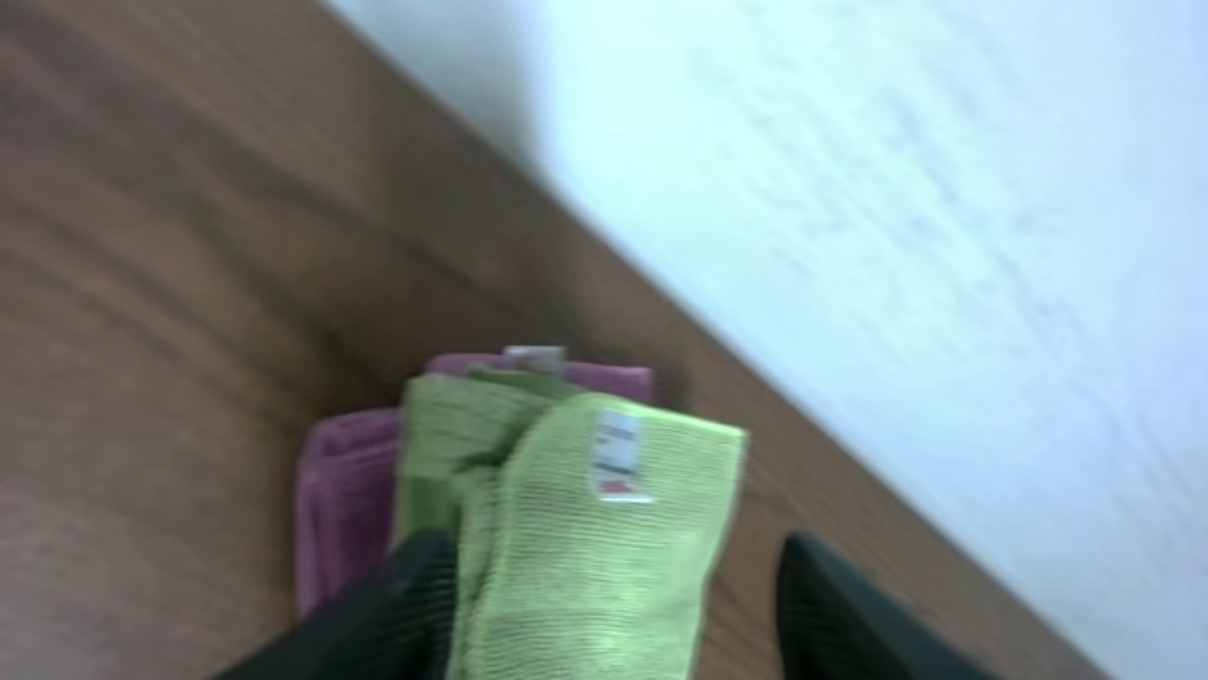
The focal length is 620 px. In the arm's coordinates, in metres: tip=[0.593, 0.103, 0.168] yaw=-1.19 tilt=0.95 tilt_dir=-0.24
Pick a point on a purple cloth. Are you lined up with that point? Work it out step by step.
Purple cloth: pixel (350, 450)
Where the gripper would land if lowered vertically: (326, 527)
Gap right in the picture ≈ 0.005 m
Gap up in the picture ≈ 0.026 m
Picture right, in the arm's axes = (cos(yaw), sin(yaw)) = (cos(-1.19), sin(-1.19)) = (0.372, -0.928)
Picture up, in the arm's axes = (-sin(yaw), cos(yaw)) = (0.928, 0.372)
Move = gap right × picture right + gap up × picture up = 0.005 × (0.372, -0.928) + 0.026 × (0.928, 0.372) = (0.026, 0.005) m
Goal = tip + move = (0.593, 0.103) + (0.026, 0.005) = (0.619, 0.108) m
Length of the move = √(0.026² + 0.005²) = 0.026 m
Lined up (within 0.02 m)? 0.026 ≥ 0.02, so no
